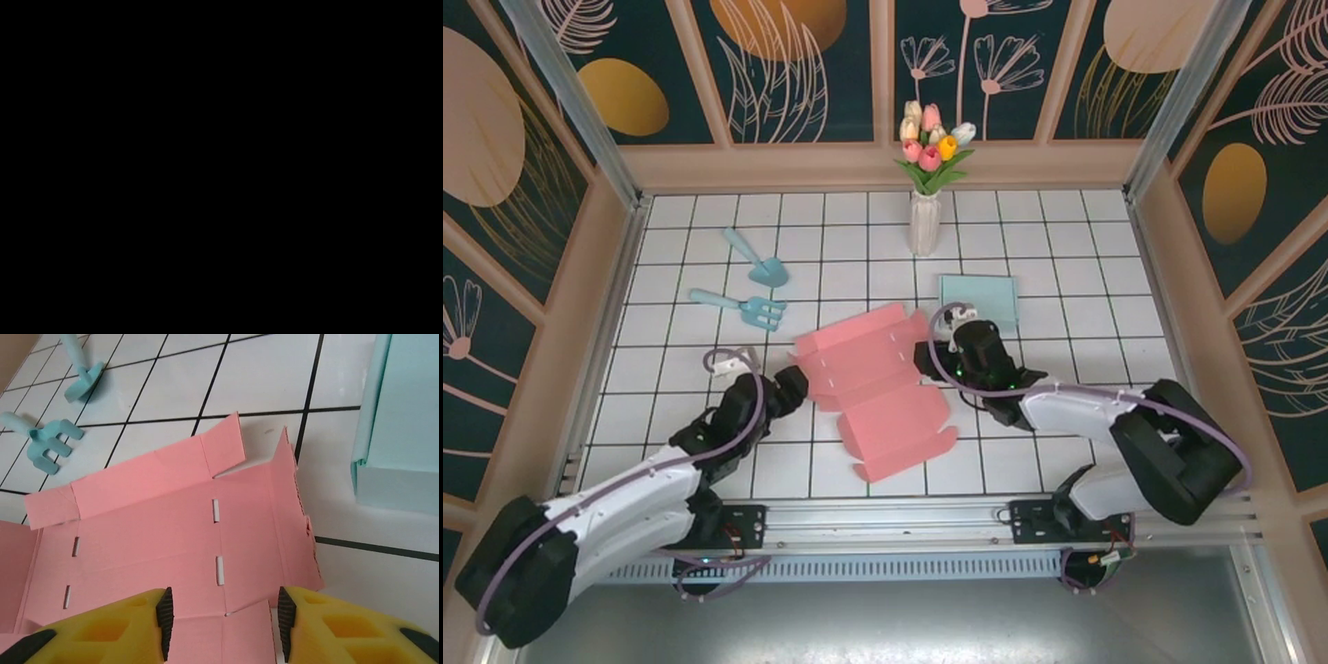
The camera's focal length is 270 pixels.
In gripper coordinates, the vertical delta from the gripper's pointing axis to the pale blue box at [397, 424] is 48 millimeters up.
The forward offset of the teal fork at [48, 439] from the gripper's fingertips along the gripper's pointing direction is 276 millimeters.
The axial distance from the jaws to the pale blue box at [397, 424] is 66 millimeters.
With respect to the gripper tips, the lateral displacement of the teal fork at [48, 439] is 223 millimeters left.
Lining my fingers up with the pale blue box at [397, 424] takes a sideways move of 85 millimeters right.
